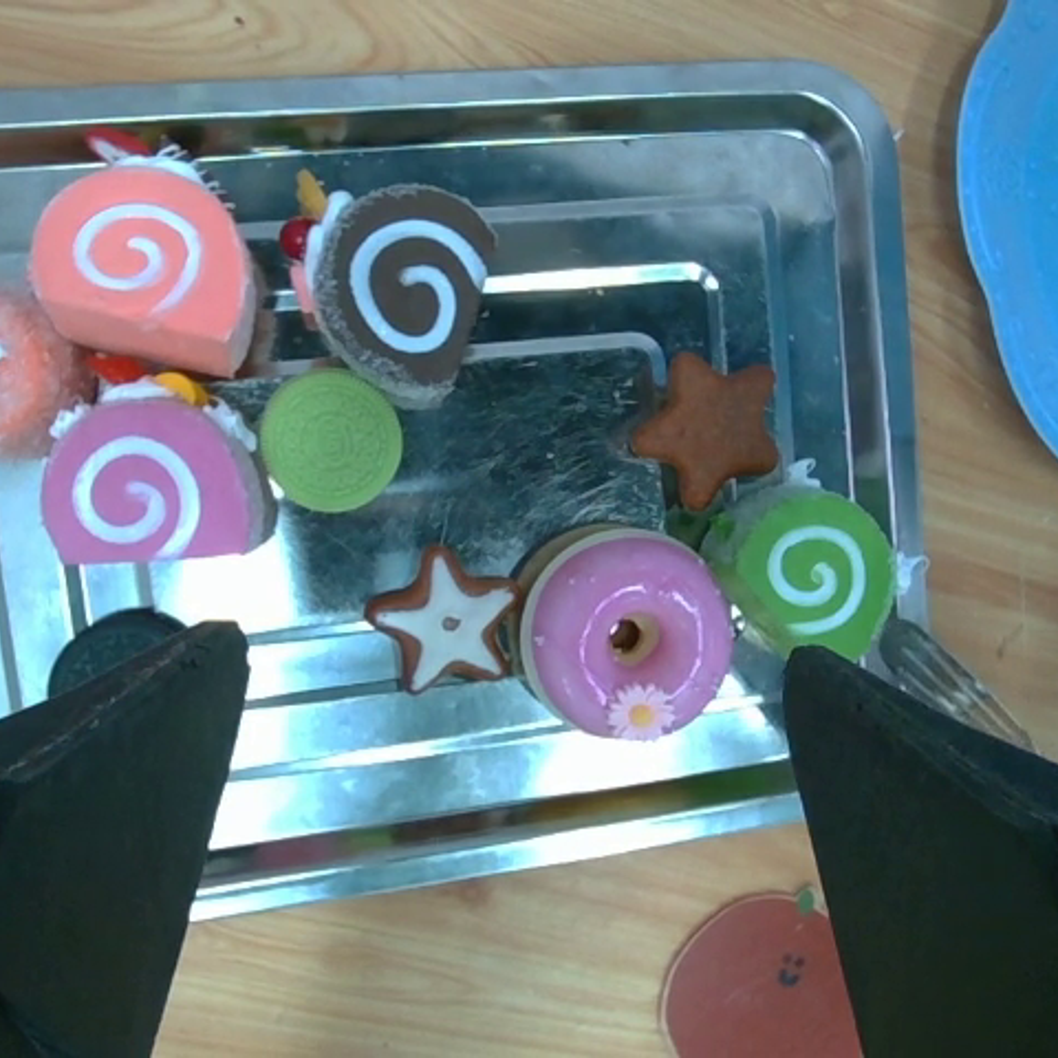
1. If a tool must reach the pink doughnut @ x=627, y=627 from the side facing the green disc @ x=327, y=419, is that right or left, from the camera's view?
Left
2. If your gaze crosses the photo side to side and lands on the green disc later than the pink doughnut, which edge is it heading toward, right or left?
Left
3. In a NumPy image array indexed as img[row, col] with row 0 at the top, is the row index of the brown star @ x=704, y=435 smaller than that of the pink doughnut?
Yes
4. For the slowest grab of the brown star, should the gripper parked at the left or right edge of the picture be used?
Left
